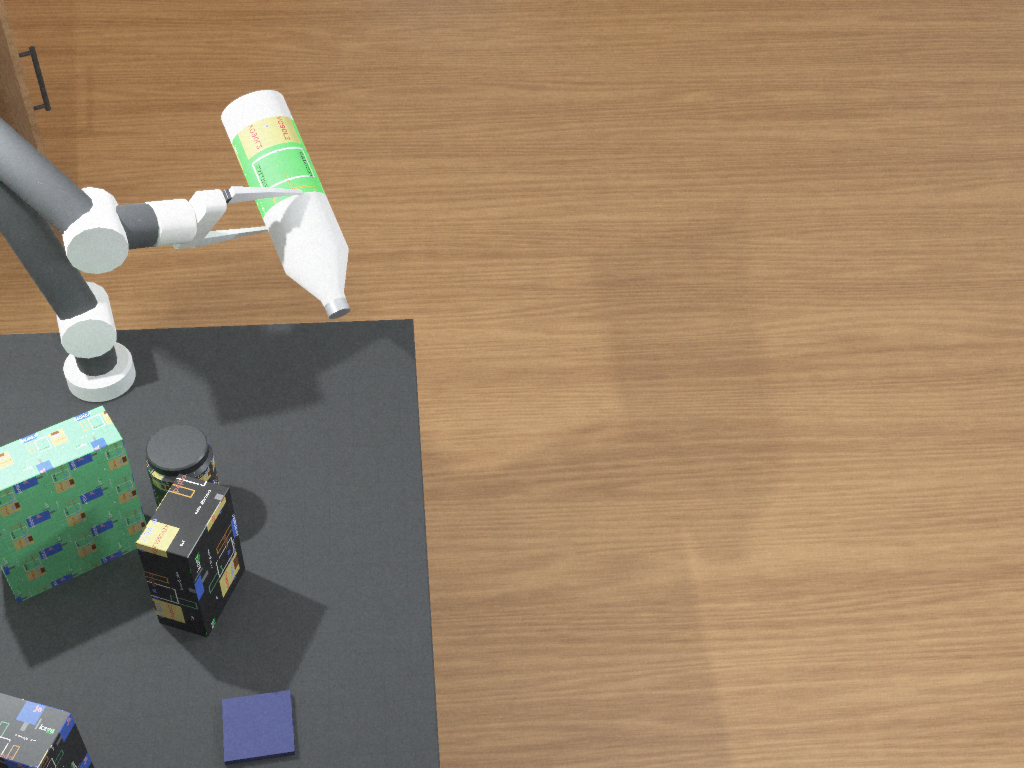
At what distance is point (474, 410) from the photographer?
261.1 centimetres

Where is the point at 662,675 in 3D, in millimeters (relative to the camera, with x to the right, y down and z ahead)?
(257, 498, 2216)

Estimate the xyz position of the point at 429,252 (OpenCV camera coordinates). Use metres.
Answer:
(-0.186, -0.297, 2.929)

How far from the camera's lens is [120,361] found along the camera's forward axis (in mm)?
1773

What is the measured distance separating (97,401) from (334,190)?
4.582ft

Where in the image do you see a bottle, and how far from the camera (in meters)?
(293,216), 1.662 meters

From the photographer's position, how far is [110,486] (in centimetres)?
150.8

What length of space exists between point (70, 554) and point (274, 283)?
136.4cm

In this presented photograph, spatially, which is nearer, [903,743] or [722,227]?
[903,743]

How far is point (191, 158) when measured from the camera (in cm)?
312.7

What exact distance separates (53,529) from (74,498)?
49mm

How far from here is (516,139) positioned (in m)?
3.23

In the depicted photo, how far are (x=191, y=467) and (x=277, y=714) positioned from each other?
312 mm

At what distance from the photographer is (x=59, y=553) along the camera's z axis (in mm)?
1532

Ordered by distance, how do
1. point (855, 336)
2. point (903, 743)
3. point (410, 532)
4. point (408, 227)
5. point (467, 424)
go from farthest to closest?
point (408, 227), point (855, 336), point (467, 424), point (903, 743), point (410, 532)

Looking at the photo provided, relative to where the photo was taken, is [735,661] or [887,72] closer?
[735,661]

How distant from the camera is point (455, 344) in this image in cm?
273.5

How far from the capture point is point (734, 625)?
90.14 inches
